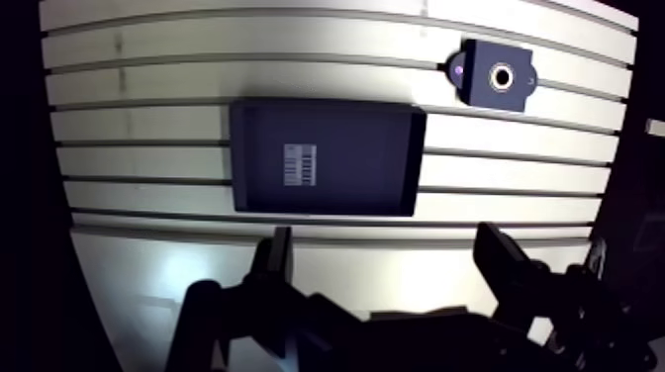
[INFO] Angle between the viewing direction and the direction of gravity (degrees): 23
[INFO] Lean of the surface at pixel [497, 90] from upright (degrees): 87
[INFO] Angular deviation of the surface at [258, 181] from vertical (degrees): 90
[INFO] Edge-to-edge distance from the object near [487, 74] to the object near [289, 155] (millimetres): 47
